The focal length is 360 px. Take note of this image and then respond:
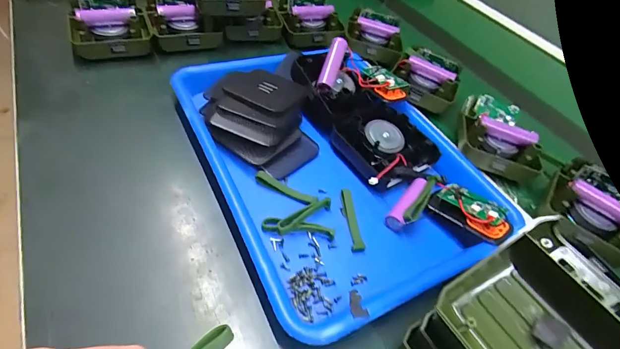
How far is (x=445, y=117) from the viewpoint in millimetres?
468

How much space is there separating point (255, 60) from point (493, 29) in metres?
1.22

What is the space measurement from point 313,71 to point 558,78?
1328 millimetres

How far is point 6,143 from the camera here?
1.28 meters

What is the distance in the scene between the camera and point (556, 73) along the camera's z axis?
1338mm

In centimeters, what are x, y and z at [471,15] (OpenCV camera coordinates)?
(58.7, -57.8, 129.2)

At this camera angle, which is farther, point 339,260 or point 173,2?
point 173,2

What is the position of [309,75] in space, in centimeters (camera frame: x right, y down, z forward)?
(0.0, -11.8, 42.0)

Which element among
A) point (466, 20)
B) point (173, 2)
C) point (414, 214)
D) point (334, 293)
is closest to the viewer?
point (334, 293)

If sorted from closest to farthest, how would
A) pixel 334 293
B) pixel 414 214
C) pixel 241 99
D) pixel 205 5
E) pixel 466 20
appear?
pixel 334 293 → pixel 414 214 → pixel 241 99 → pixel 205 5 → pixel 466 20

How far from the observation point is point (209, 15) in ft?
1.51

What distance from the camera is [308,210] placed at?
316 mm

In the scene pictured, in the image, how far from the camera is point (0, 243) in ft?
4.08

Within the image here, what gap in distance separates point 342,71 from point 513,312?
1.018 ft

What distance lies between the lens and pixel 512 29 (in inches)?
31.68

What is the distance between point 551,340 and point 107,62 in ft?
1.63

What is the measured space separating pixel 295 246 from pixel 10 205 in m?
1.43

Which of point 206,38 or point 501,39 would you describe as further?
point 501,39

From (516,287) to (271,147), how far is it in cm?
23.1

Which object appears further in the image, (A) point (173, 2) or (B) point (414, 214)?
(A) point (173, 2)

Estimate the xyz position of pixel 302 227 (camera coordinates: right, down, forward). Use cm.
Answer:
(-0.6, 4.7, 31.1)

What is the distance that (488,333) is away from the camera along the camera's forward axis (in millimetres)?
210

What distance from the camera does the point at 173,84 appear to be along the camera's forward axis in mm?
392
